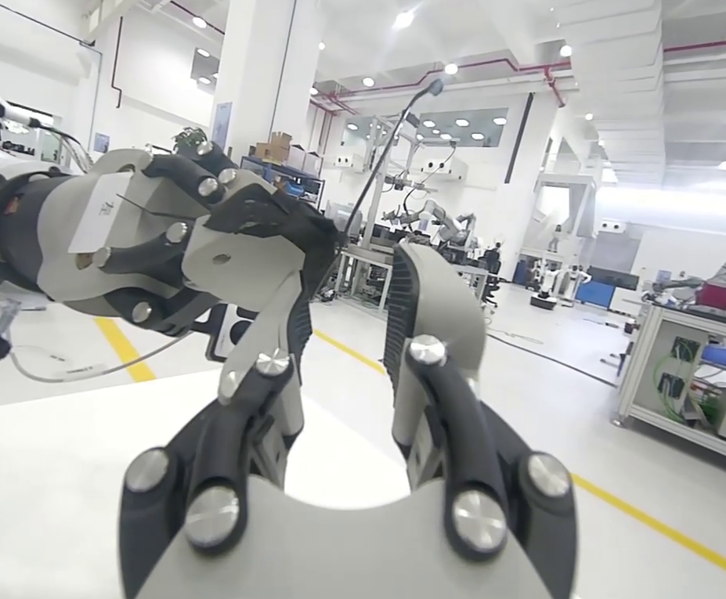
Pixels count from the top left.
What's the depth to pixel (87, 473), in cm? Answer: around 39.5 centimeters
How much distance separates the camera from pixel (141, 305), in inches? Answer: around 5.1 inches
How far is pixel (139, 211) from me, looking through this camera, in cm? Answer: around 13.4 centimeters
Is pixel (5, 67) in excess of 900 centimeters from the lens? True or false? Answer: false
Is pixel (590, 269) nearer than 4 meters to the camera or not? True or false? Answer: false
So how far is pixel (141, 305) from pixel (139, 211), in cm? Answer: around 3.9 centimeters
